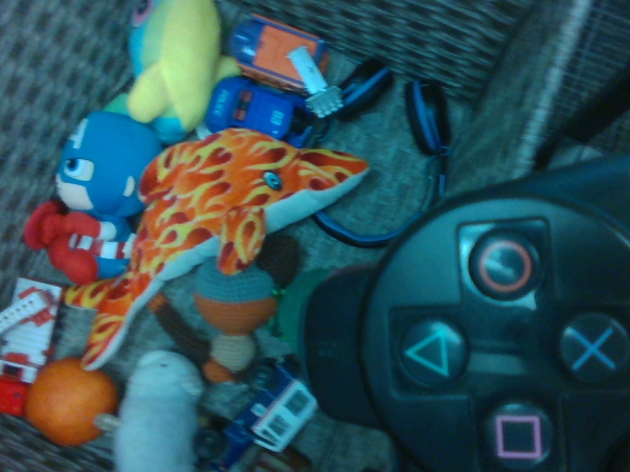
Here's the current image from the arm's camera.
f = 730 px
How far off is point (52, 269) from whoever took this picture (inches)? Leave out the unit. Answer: 29.4
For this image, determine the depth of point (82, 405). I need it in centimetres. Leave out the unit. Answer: 67.8
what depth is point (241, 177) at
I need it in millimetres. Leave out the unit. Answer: 636
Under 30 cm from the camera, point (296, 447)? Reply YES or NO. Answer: NO.
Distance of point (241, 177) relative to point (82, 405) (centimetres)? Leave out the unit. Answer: 25.5
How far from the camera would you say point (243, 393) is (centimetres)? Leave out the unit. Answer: 70.5
